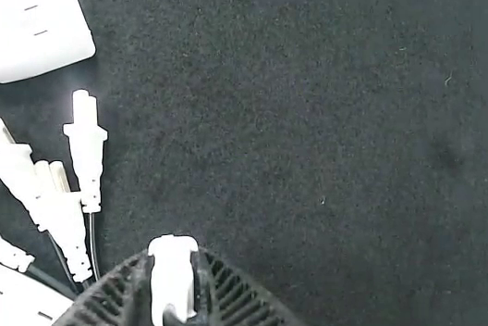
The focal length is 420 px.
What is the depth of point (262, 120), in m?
0.215
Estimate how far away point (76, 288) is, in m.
0.185
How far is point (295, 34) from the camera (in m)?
0.224
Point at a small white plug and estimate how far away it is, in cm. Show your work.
Location: (173, 275)
Endpoints: (150, 284), (193, 281)
Size in pixels = sqrt((193 - 150)^2 + (284 - 281)^2) = 43 px
Physical size: about 1.2 cm
Depth = focal length * physical size / size in pixels = 420 * 1.2 / 43 = 11.7 cm
